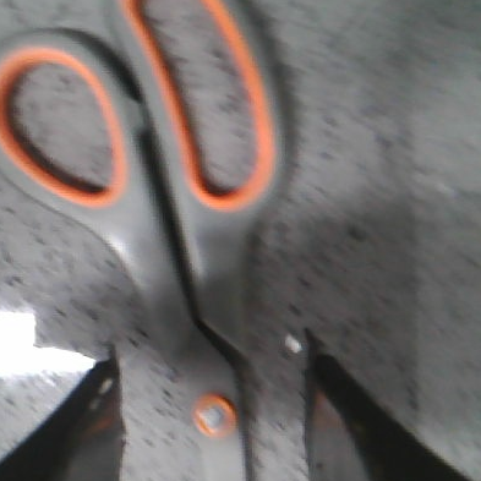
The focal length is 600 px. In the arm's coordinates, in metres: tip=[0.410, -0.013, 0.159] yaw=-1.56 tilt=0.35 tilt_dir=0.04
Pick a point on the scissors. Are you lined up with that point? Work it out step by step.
Scissors: pixel (189, 275)
Where the gripper would land: (217, 358)
Gap right in the picture ≈ -0.007 m
Gap up in the picture ≈ 0.022 m
Picture right, in the arm's axes = (cos(yaw), sin(yaw)) = (cos(-1.56), sin(-1.56)) = (0.011, -1.000)
Picture up, in the arm's axes = (-sin(yaw), cos(yaw)) = (1.000, 0.011)
Move = gap right × picture right + gap up × picture up = -0.007 × (0.011, -1.000) + 0.022 × (1.000, 0.011) = (0.022, 0.007) m
New position = tip + move = (0.410, -0.013) + (0.022, 0.007) = (0.432, -0.006) m
Distance to move = √(0.022² + 0.007²) = 0.023 m
Lined up (within 0.02 m)? 0.023 ≥ 0.02, so no
